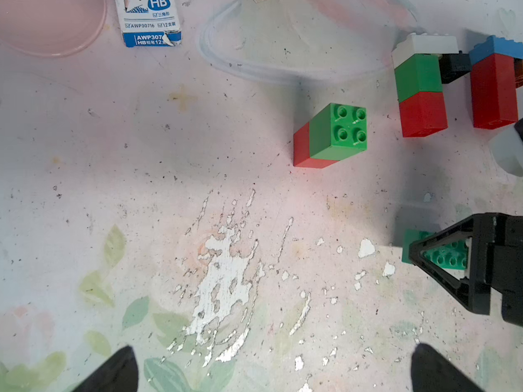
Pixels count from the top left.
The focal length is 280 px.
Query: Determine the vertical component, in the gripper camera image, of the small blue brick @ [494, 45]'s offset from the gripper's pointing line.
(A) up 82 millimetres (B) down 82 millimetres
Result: A
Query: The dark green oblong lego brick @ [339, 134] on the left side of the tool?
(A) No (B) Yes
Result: A
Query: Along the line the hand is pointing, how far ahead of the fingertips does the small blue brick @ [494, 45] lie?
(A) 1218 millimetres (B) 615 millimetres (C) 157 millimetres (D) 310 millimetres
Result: D
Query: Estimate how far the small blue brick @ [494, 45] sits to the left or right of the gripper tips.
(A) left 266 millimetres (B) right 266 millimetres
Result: B
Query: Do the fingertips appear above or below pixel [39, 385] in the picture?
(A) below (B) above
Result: B
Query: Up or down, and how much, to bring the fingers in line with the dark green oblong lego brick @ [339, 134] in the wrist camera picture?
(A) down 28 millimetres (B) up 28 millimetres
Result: B
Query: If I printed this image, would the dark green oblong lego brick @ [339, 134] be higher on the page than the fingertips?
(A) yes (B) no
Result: A
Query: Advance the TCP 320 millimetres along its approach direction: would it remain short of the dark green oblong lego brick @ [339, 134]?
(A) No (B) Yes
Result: A
